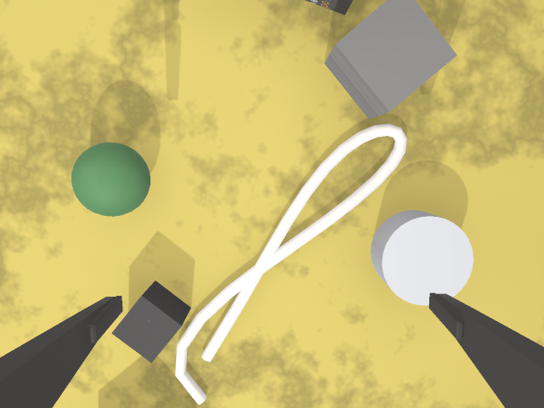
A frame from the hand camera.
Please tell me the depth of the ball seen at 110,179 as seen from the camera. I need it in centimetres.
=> 16.4 centimeters from the camera.
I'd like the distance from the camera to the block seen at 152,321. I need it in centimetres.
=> It's roughly 18.1 centimeters from the lens.
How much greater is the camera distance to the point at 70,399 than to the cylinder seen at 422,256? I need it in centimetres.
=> Roughly 2.8 centimeters.
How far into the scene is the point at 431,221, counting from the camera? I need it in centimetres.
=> Roughly 17.8 centimeters.
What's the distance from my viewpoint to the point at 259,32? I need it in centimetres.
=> Somewhere near 18.8 centimeters.
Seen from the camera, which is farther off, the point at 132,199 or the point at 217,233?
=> The point at 217,233 is further.
